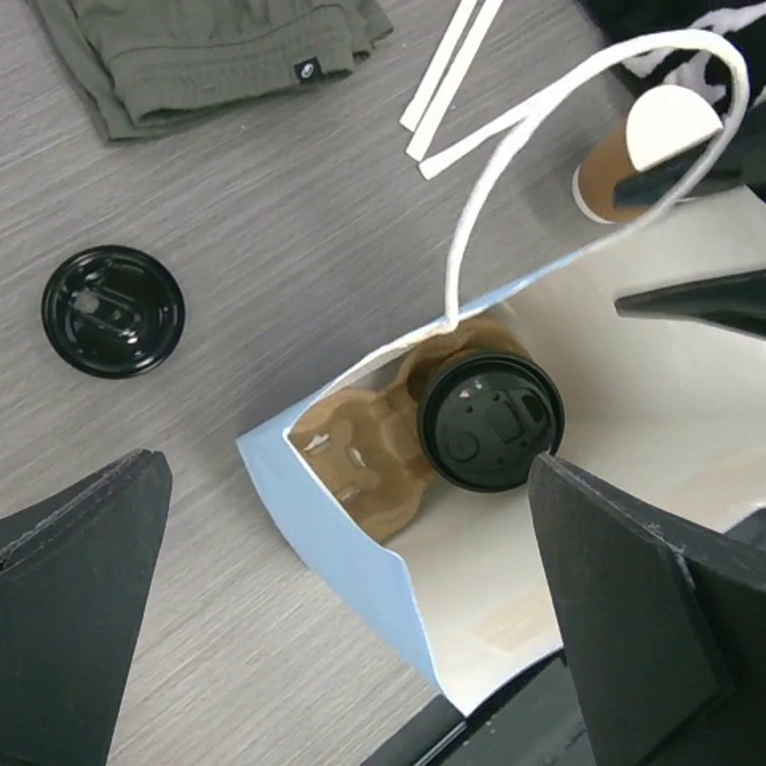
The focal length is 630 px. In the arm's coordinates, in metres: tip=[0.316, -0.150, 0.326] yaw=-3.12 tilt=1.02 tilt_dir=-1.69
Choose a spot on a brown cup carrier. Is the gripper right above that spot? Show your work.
Brown cup carrier: pixel (358, 463)
Where the gripper would land: (257, 466)
Gap right in the image ≈ 0.077 m
Gap up in the image ≈ 0.002 m
Image right, in the arm's axes = (cos(yaw), sin(yaw)) = (cos(-3.12), sin(-3.12)) = (-1.000, -0.022)
Image up, in the arm's axes = (-sin(yaw), cos(yaw)) = (0.022, -1.000)
Move = gap right · image right + gap up · image up = 0.077 · (-1.000, -0.022) + 0.002 · (0.022, -1.000) = (-0.077, -0.004) m
Goal = tip + move = (0.316, -0.150) + (-0.077, -0.004) = (0.239, -0.154) m
Distance to move = √((-0.077)² + (-0.004)²) = 0.077 m
Lined up (within 0.02 m)? 0.077 ≥ 0.02, so no
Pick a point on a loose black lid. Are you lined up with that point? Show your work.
Loose black lid: pixel (114, 311)
Where the gripper would land: (257, 466)
Gap right in the image ≈ -0.097 m
Gap up in the image ≈ 0.105 m
Image right, in the arm's axes = (cos(yaw), sin(yaw)) = (cos(-3.12), sin(-3.12)) = (-1.000, -0.022)
Image up, in the arm's axes = (-sin(yaw), cos(yaw)) = (0.022, -1.000)
Move = gap right · image right + gap up · image up = -0.097 · (-1.000, -0.022) + 0.105 · (0.022, -1.000) = (0.099, -0.103) m
Goal = tip + move = (0.316, -0.150) + (0.099, -0.103) = (0.415, -0.253) m
Distance to move = √(0.099² + (-0.103)²) = 0.143 m
Lined up (within 0.02 m)? 0.143 ≥ 0.02, so no
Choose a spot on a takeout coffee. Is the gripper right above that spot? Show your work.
Takeout coffee: pixel (492, 418)
Where the gripper would land: (257, 466)
Gap right in the image ≈ 0.138 m
Gap up in the image ≈ 0.028 m
Image right, in the arm's axes = (cos(yaw), sin(yaw)) = (cos(-3.12), sin(-3.12)) = (-1.000, -0.022)
Image up, in the arm's axes = (-sin(yaw), cos(yaw)) = (0.022, -1.000)
Move = gap right · image right + gap up · image up = 0.138 · (-1.000, -0.022) + 0.028 · (0.022, -1.000) = (-0.137, -0.031) m
Goal = tip + move = (0.316, -0.150) + (-0.137, -0.031) = (0.179, -0.181) m
Distance to move = √((-0.137)² + (-0.031)²) = 0.140 m
Lined up (within 0.02 m)? 0.140 ≥ 0.02, so no
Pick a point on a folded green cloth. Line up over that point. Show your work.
Folded green cloth: pixel (219, 48)
Where the gripper would land: (257, 466)
Gap right in the image ≈ -0.033 m
Gap up in the image ≈ 0.292 m
Image right, in the arm's axes = (cos(yaw), sin(yaw)) = (cos(-3.12), sin(-3.12)) = (-1.000, -0.022)
Image up, in the arm's axes = (-sin(yaw), cos(yaw)) = (0.022, -1.000)
Move = gap right · image right + gap up · image up = -0.033 · (-1.000, -0.022) + 0.292 · (0.022, -1.000) = (0.039, -0.291) m
Goal = tip + move = (0.316, -0.150) + (0.039, -0.291) = (0.355, -0.441) m
Distance to move = √(0.039² + (-0.291)²) = 0.294 m
Lined up before the move (within 0.02 m)? 0.294 ≥ 0.02, so no
